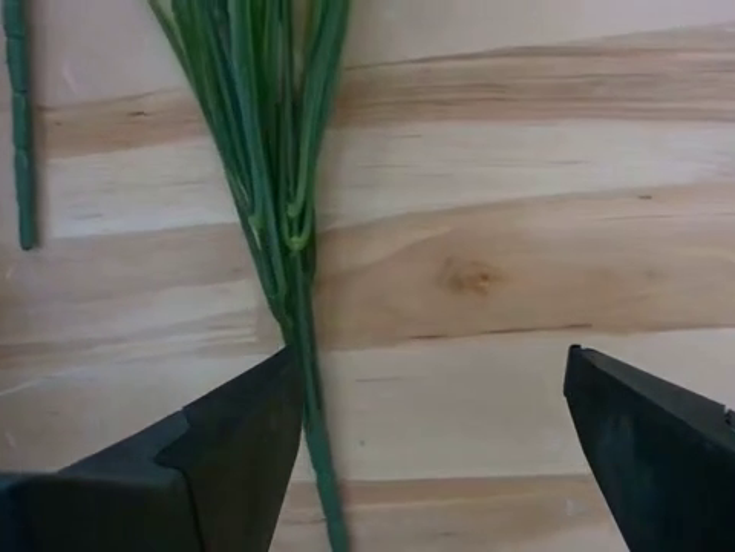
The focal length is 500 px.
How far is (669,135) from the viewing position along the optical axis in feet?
0.46

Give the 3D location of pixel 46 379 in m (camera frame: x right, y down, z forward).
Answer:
(-0.115, 0.037, 0.182)

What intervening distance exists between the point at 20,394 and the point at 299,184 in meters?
0.13

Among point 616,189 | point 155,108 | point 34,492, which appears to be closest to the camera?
point 34,492

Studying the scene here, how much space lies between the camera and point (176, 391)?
6.83 inches

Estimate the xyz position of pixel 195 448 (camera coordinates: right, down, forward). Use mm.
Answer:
(-22, 22, 63)

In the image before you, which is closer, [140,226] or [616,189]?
[616,189]

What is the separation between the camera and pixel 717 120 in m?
0.14

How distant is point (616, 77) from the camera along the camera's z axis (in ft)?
0.46

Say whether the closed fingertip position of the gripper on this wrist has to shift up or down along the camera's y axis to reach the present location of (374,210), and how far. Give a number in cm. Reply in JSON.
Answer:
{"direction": "up", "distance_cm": 4.0}

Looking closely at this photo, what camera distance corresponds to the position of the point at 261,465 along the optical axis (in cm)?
7.9

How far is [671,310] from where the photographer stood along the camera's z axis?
14.4 centimetres

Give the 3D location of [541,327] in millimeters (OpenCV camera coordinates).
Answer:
(54, 16, 151)

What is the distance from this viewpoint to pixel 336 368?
6.42 inches

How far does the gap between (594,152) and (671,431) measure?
0.10 metres

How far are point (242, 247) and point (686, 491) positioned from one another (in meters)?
0.14

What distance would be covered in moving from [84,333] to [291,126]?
105 mm

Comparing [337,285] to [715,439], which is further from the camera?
[337,285]

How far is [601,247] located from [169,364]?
0.15m

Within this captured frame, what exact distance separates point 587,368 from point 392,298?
7.4 centimetres

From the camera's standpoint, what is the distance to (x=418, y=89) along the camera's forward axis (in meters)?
0.15

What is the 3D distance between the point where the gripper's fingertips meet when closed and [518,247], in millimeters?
59

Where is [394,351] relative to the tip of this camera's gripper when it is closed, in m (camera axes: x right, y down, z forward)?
(-0.007, 0.004, 0.051)

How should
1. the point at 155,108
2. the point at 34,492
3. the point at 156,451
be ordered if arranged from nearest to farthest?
the point at 34,492, the point at 156,451, the point at 155,108

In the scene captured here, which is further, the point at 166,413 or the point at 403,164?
the point at 166,413

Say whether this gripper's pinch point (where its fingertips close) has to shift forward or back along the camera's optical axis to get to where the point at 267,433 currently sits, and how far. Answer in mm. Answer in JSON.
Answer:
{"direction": "back", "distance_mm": 27}

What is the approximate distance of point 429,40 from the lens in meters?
0.15
